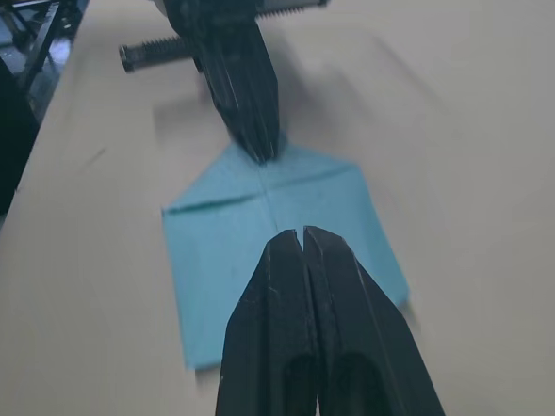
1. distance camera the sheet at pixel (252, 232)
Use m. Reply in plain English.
The sheet at pixel (252, 232) is at a depth of 0.159 metres.
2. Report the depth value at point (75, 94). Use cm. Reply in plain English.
Seen from the camera, point (75, 94) lies at a depth of 23.5 centimetres.
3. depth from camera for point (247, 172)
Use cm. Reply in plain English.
Looking through the camera, point (247, 172) is about 17.7 centimetres away.
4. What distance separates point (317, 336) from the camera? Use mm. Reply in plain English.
The estimated depth of point (317, 336) from the camera is 63 millimetres.
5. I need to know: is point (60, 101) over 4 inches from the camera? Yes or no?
Yes
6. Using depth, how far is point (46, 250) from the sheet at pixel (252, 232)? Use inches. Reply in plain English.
As the crow flies, point (46, 250) to the sheet at pixel (252, 232) is 3.7 inches.
